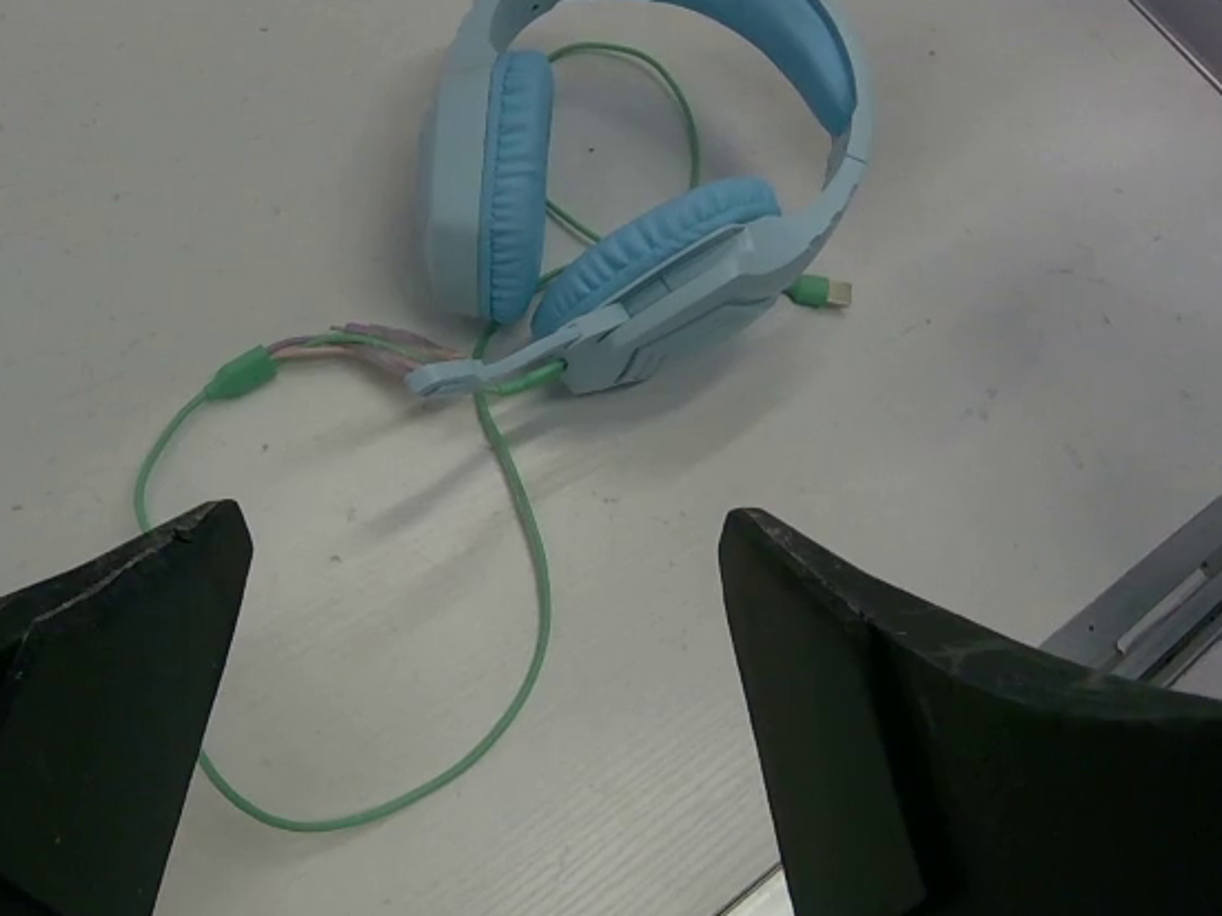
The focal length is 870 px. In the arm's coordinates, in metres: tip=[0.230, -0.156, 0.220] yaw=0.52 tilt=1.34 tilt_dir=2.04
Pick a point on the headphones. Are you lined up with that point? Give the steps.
Headphones: at (639, 134)
Going straight down, the gripper lands at: (385, 700)
Offset right in the image ≈ 0.115 m
Offset up in the image ≈ 0.294 m
Image right, in the arm's axes = (cos(yaw), sin(yaw)) = (cos(0.52), sin(0.52)) = (0.868, 0.497)
Image up, in the arm's axes = (-sin(yaw), cos(yaw)) = (-0.497, 0.868)
Move = offset right × image right + offset up × image up = 0.115 × (0.868, 0.497) + 0.294 × (-0.497, 0.868) = (-0.046, 0.312) m
Target = tip + move = (0.230, -0.156) + (-0.046, 0.312) = (0.184, 0.156) m
Length of the move = √((-0.046)² + 0.312²) = 0.315 m
Lined up (within 0.02 m)? 0.315 ≥ 0.02, so no
